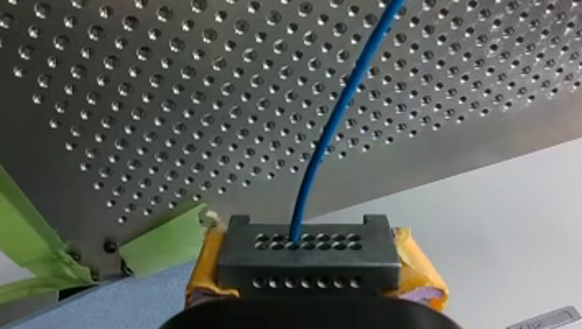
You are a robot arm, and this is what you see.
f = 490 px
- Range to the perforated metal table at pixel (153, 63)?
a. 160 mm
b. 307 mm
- b
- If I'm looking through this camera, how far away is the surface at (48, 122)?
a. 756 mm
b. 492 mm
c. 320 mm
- c
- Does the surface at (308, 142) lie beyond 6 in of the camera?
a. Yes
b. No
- a
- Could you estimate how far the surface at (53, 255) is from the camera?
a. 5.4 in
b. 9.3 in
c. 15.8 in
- c
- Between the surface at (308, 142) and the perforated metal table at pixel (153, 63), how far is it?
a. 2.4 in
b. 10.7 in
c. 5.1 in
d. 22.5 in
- c
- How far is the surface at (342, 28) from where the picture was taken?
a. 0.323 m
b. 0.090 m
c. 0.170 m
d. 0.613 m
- a
